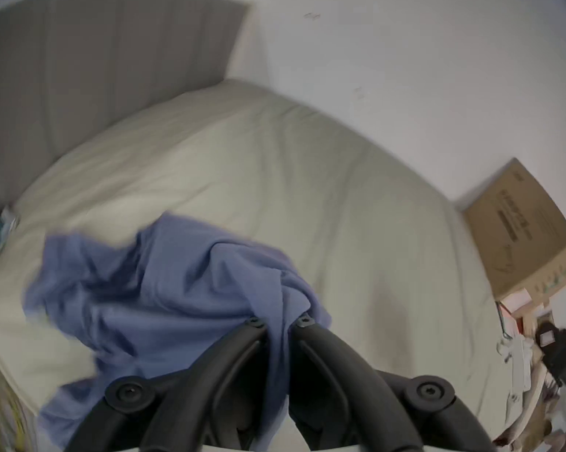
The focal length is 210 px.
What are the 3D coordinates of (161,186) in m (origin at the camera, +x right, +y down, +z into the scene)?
(-0.195, -0.064, 0.295)

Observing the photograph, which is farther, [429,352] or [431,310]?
[431,310]

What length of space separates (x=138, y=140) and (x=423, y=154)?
110.3cm

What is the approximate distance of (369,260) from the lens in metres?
0.384

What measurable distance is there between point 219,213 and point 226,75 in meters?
0.732

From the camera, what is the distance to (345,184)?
0.510m

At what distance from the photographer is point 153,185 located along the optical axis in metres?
0.289

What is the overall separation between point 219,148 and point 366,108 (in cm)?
71.3

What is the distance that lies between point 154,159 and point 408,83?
94.7cm

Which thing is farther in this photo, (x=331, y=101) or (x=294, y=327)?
(x=331, y=101)

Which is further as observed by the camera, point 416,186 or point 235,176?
point 416,186

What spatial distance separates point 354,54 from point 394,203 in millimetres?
628

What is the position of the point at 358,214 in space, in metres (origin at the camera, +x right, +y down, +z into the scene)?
(0.172, -0.027, 0.455)

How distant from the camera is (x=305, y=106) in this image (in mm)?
810

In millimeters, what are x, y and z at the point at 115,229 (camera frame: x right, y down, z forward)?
(-229, 5, 224)

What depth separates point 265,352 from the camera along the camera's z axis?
0.085 m

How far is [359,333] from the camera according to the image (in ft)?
0.924

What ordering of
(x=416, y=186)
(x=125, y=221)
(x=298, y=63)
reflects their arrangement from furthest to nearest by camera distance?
(x=416, y=186)
(x=298, y=63)
(x=125, y=221)

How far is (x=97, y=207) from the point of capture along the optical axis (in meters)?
0.225

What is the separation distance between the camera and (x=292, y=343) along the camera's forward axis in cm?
8.6

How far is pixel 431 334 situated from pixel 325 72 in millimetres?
967

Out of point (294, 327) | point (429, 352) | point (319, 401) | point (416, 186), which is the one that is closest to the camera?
point (319, 401)

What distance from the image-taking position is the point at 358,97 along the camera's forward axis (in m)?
0.746
